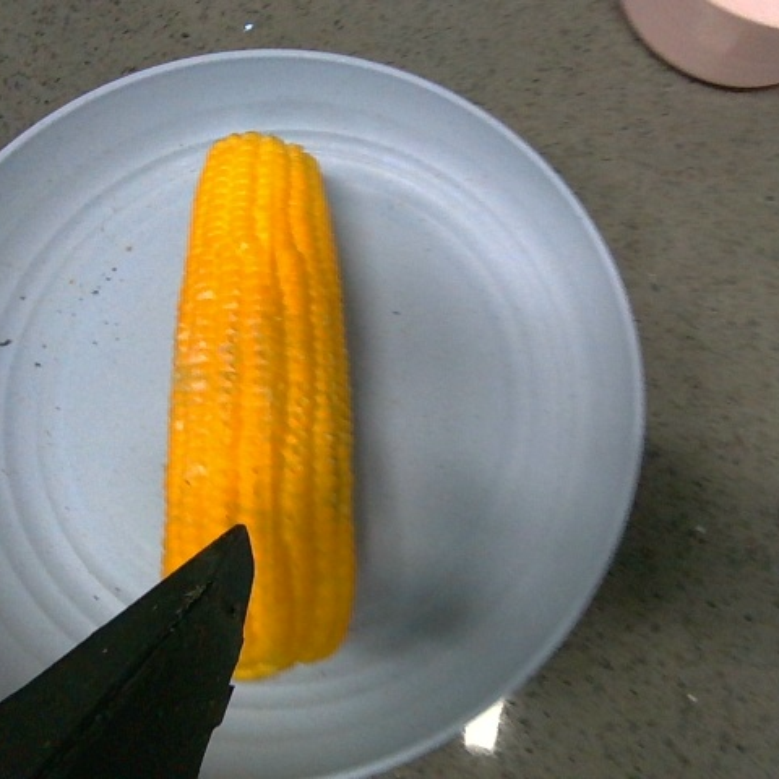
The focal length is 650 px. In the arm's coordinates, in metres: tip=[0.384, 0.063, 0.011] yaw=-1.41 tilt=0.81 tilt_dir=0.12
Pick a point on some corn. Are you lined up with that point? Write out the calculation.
Corn: at (260, 429)
Spot straight below the gripper: (463, 563)
Gap right in the image ≈ -0.054 m
Gap up in the image ≈ 0.030 m
Image right, in the arm's axes = (cos(yaw), sin(yaw)) = (cos(-1.41), sin(-1.41)) = (0.160, -0.987)
Image up, in the arm's axes = (-sin(yaw), cos(yaw)) = (0.987, 0.160)
Move = gap right · image right + gap up · image up = -0.054 · (0.160, -0.987) + 0.030 · (0.987, 0.160) = (0.021, 0.058) m
Goal = tip + move = (0.384, 0.063) + (0.021, 0.058) = (0.405, 0.121) m
Length of the move = √(0.021² + 0.058²) = 0.062 m
Lined up (within 0.02 m)? 0.062 ≥ 0.02, so no
